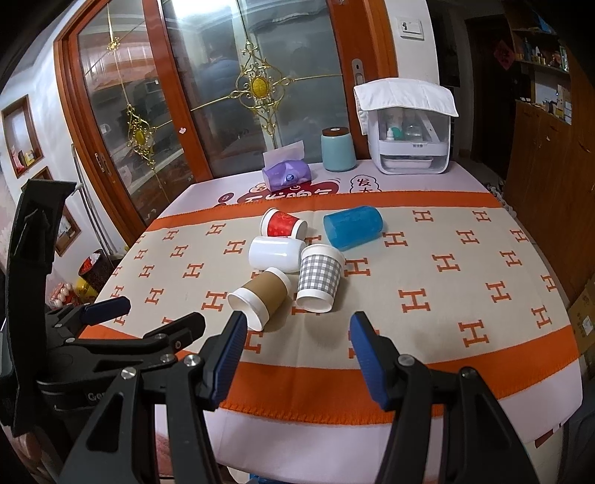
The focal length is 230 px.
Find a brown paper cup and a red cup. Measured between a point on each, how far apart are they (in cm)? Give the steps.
Brown paper cup: at (261, 296), depth ≈ 31.4 cm
Red cup: at (275, 224), depth ≈ 44.5 cm
Difference in the image plane ≈ 12.0 cm
Depth difference = 44.5 - 31.4 = 13.1 cm
Straight-line distance = sqrt(difference in the image plane^2 + depth difference^2) = sqrt(12.0^2 + 13.1^2) = 17.8 cm
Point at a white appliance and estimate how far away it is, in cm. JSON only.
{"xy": [405, 116], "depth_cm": 52.1}
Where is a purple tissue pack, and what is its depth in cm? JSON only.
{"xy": [292, 172], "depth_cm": 65.9}
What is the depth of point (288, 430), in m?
0.222
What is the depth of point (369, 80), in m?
0.577
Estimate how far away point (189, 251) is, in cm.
53.5
